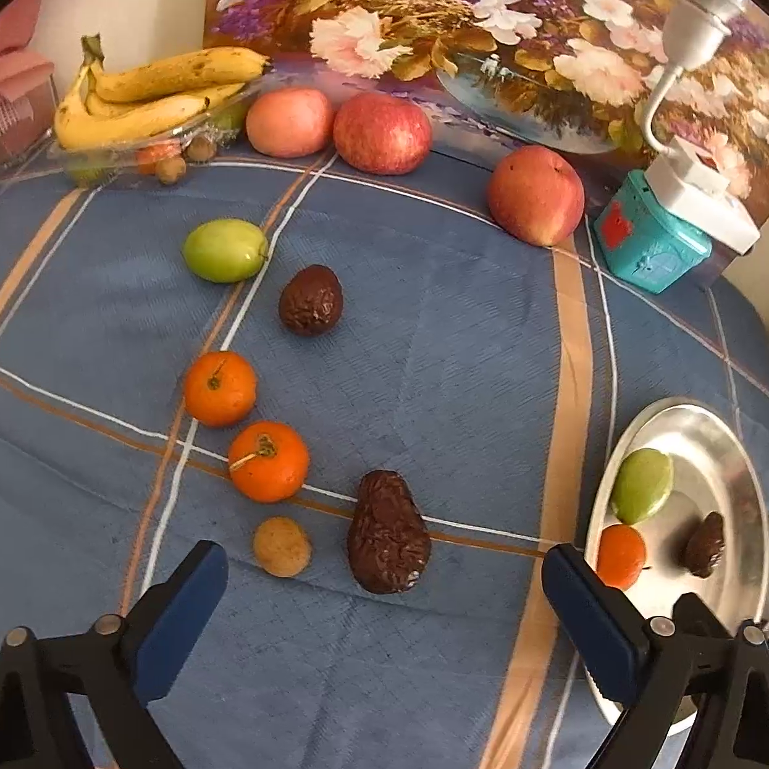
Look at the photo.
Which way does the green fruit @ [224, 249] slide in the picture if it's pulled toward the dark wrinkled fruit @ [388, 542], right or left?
Right.
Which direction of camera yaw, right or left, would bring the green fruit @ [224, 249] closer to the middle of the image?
Left.
